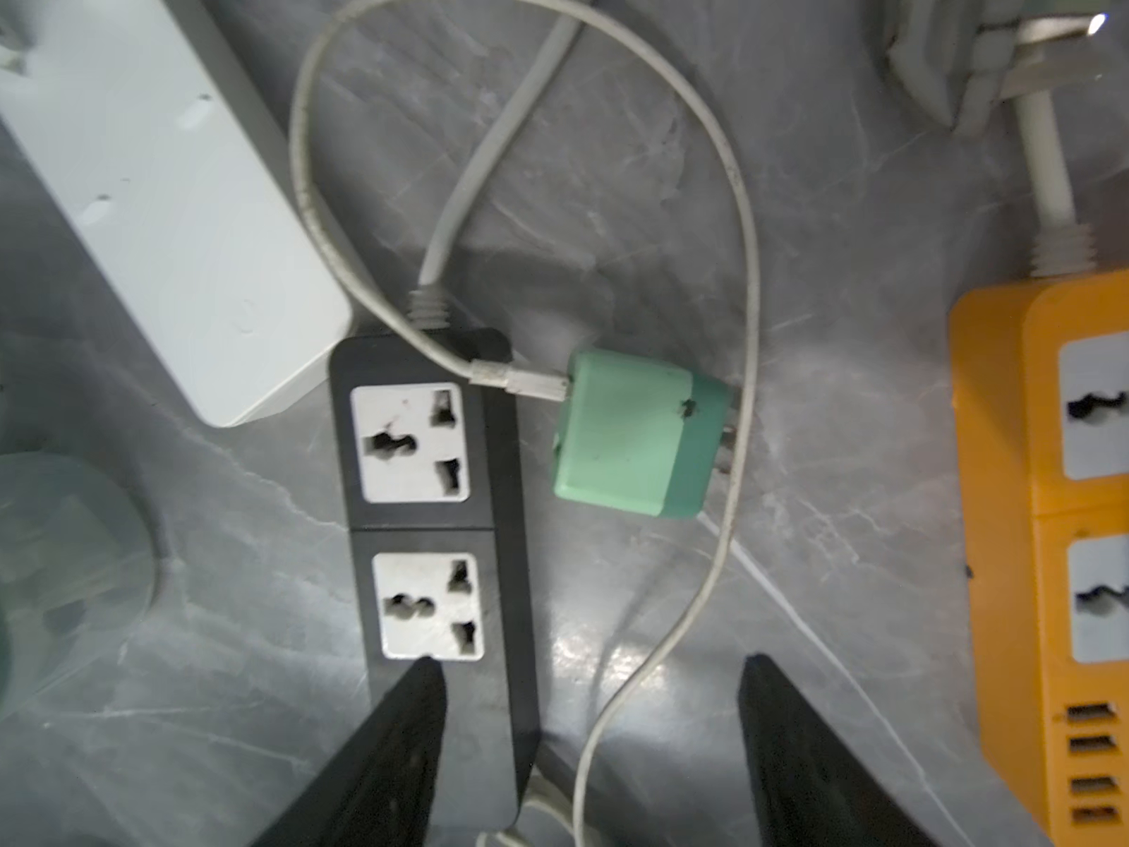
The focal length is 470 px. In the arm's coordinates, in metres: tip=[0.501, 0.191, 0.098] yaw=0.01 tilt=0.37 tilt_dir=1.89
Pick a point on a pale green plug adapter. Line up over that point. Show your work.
Pale green plug adapter: pixel (644, 413)
Where the gripper would land: (607, 534)
Gap right in the image ≈ 0.012 m
Gap up in the image ≈ 0.046 m
Image right, in the arm's axes = (cos(yaw), sin(yaw)) = (cos(0.01), sin(0.01)) = (1.000, 0.010)
Image up, in the arm's axes = (-sin(yaw), cos(yaw)) = (-0.010, 1.000)
Move = gap right × image right + gap up × image up = 0.012 × (1.000, 0.010) + 0.046 × (-0.010, 1.000) = (0.012, 0.046) m
Target = tip + move = (0.501, 0.191) + (0.012, 0.046) = (0.513, 0.237) m
Length of the move = √(0.012² + 0.046²) = 0.048 m
Lined up before the move (within 0.02 m)? 0.048 ≥ 0.02, so no
